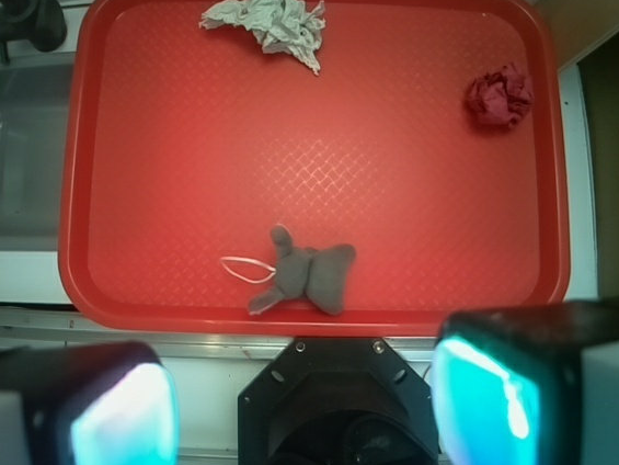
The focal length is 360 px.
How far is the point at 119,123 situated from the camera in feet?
1.00

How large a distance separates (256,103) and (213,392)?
0.25 m

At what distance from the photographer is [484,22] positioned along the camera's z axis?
1.053ft

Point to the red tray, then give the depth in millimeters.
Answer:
(193,189), 301 millimeters

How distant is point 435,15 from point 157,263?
32.9 centimetres

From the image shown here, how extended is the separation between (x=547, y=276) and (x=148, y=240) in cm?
33.5

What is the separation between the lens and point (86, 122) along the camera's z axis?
300mm

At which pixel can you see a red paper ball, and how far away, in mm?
[500, 94], 290 mm

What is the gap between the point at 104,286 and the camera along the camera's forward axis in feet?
0.96

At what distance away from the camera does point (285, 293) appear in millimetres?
285

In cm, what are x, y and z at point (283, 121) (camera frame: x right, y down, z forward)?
(-2.2, -9.5, 30.8)

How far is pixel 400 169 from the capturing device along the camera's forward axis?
0.31m

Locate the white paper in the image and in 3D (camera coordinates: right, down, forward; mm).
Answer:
(273, 19), at (-30, -178, 297)

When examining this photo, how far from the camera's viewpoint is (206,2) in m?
0.32

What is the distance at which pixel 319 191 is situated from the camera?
0.30 m

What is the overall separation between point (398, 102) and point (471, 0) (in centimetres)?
12.0

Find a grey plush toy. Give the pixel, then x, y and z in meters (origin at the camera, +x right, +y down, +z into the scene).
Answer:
(308, 273), at (-0.001, 0.032, 0.286)

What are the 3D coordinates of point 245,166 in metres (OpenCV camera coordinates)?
(-0.053, -0.056, 0.304)
